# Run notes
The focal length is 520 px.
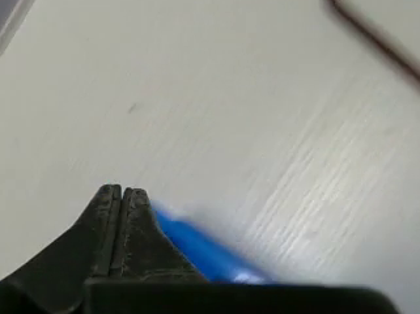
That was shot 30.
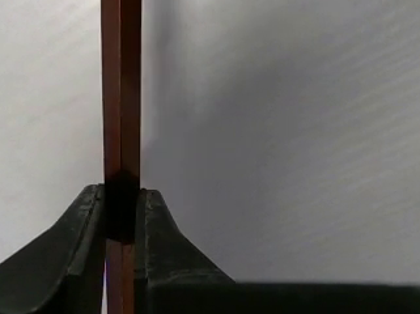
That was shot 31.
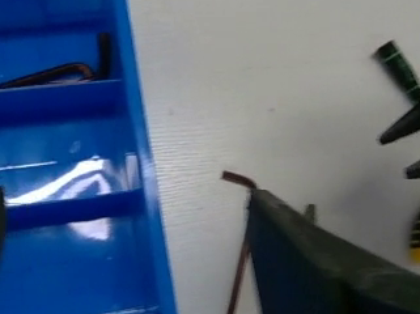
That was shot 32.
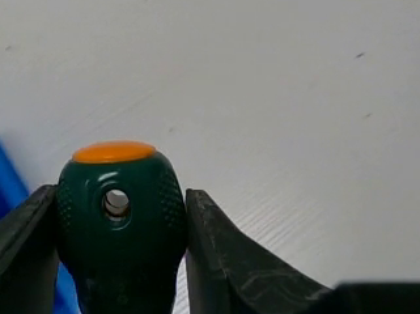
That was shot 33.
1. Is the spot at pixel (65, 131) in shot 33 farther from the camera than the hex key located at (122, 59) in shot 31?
yes
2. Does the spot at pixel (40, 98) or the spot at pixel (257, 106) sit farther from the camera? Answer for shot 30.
spot at pixel (40, 98)
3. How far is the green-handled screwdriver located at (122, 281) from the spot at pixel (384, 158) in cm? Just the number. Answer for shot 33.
34.2
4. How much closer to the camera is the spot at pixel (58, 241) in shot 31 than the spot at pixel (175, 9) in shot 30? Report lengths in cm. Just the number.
33.8
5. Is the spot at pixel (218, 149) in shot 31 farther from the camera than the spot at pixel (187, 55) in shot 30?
no
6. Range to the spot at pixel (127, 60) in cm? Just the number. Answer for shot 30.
44.1
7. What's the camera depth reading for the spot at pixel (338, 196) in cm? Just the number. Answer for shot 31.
17.6
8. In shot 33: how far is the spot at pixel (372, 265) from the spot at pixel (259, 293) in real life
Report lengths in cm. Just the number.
33.7
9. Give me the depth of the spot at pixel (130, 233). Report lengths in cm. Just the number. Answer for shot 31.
14.0
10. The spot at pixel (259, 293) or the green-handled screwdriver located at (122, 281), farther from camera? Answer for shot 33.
green-handled screwdriver located at (122, 281)
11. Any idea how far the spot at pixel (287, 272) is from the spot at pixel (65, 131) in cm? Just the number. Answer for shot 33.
39.6
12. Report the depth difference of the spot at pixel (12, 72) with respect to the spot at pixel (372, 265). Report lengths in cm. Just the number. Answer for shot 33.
10.0
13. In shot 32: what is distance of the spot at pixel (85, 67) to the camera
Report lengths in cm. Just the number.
41.4
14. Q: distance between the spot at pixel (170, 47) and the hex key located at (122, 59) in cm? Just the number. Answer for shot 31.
3.5
